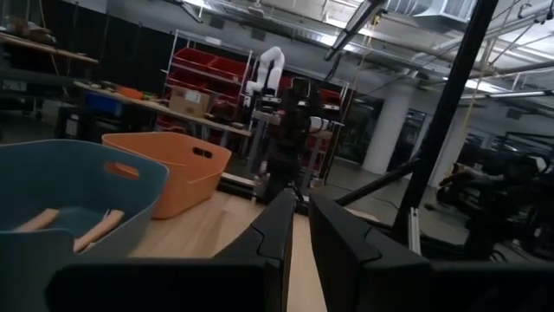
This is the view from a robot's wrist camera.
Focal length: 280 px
Where along the depth axis is the spot at column 187, row 130, counting from the camera?
A) 10 feet
B) 19 feet
C) 3 feet
D) 5 feet
A) 10 feet
Quick one: depth of the spot at column 400, row 27?
A) 3 feet
B) 6 feet
C) 29 feet
D) 13 feet
D) 13 feet
Where along the depth axis is the spot at column 518, row 102, counting from the camera?
A) 4 feet
B) 8 feet
C) 16 feet
D) 30 feet
C) 16 feet
Can you tell me whether the spot at column 509, row 59 or the spot at column 494, row 79 is closer to the camera?
A) the spot at column 509, row 59
B) the spot at column 494, row 79
A) the spot at column 509, row 59
Give me the depth of the spot at column 493, row 85.
A) 7 feet
B) 10 feet
C) 15 feet
D) 23 feet
C) 15 feet
What's the 3D distance the spot at column 509, row 59 to the spot at column 400, row 27?
A) 8 feet
B) 3 feet
C) 12 feet
D) 5 feet
D) 5 feet
In three-dimensional space, how far apart are the spot at column 494, row 79 and the spot at column 518, row 102?
A) 1 foot
B) 2 feet
B) 2 feet
